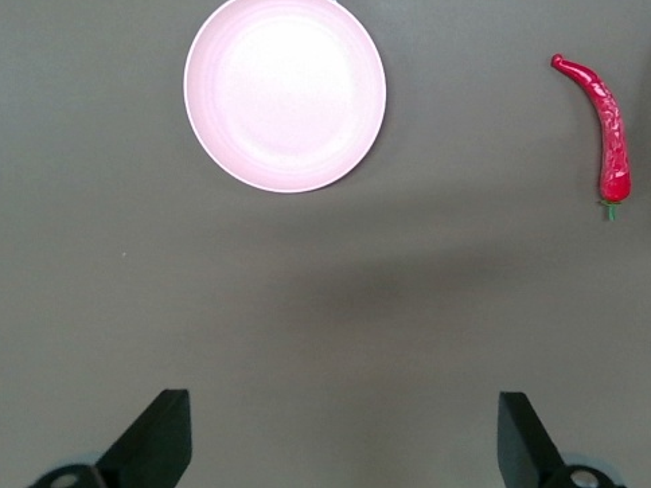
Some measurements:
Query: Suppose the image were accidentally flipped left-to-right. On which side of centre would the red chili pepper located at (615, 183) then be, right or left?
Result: left
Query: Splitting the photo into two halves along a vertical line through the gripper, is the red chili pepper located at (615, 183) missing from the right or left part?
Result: left
